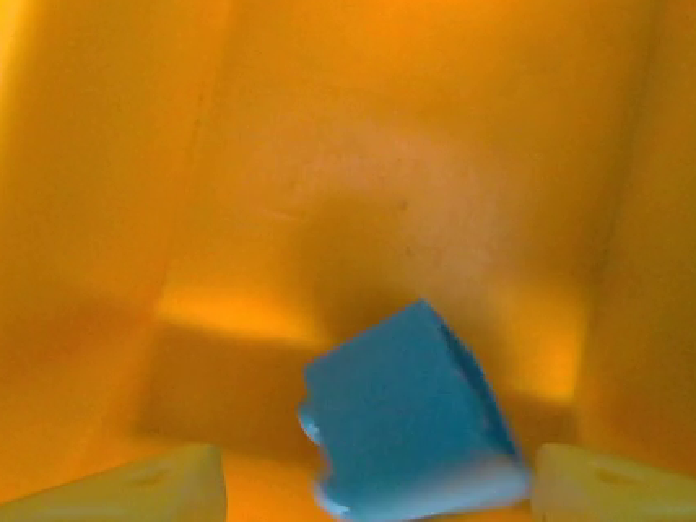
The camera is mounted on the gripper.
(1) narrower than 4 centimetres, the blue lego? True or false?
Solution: true
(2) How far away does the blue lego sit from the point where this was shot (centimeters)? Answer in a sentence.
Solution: The z-distance from the camera to the blue lego is 10.5 centimetres.
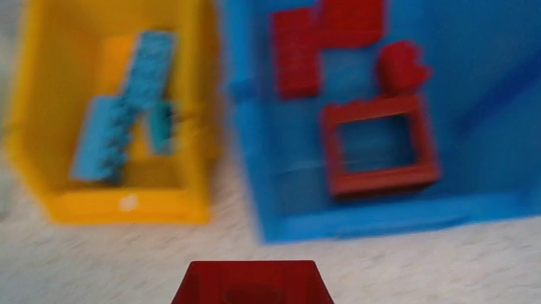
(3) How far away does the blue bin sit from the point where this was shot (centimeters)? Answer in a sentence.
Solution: The z-distance from the camera to the blue bin is 21.1 centimetres.
